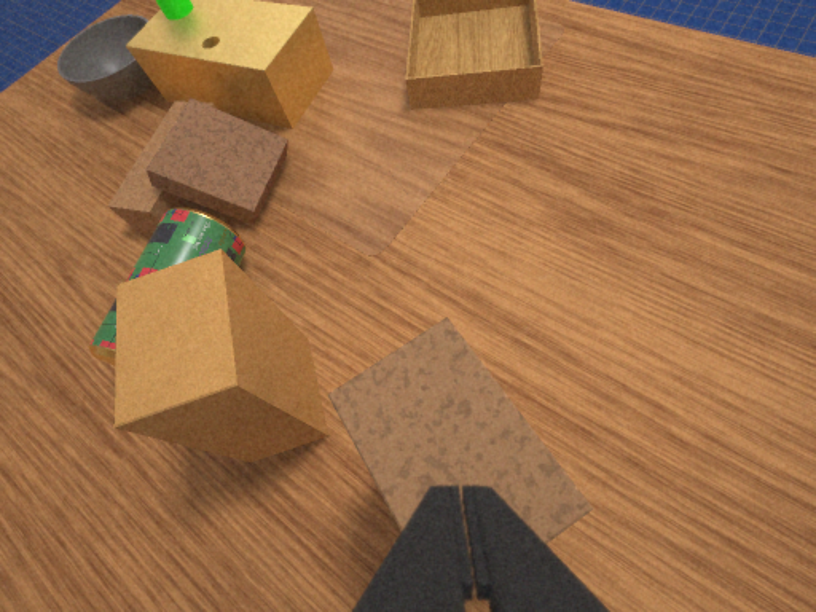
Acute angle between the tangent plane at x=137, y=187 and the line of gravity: 90°
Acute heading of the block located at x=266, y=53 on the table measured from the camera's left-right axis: 24°
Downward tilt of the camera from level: 63°
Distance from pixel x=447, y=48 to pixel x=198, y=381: 42.7cm
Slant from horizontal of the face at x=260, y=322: 90°
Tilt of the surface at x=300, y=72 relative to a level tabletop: 90°
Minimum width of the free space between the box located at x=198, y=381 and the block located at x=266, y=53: 23.5cm
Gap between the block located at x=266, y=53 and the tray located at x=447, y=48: 8.9cm
